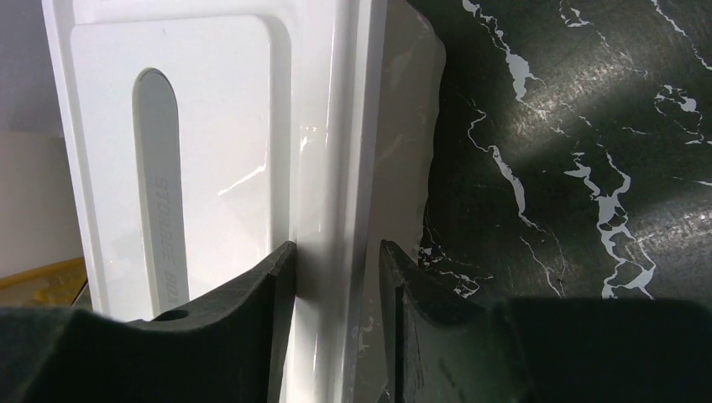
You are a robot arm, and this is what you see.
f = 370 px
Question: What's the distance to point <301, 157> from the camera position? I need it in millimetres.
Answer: about 133 mm

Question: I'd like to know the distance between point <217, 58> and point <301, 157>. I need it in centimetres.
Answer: about 5.4 cm

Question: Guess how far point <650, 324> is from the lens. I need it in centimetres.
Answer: about 3.3 cm

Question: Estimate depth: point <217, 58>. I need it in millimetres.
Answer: about 142 mm

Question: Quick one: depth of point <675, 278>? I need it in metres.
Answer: about 0.202 m

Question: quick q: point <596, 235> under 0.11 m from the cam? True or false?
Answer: false

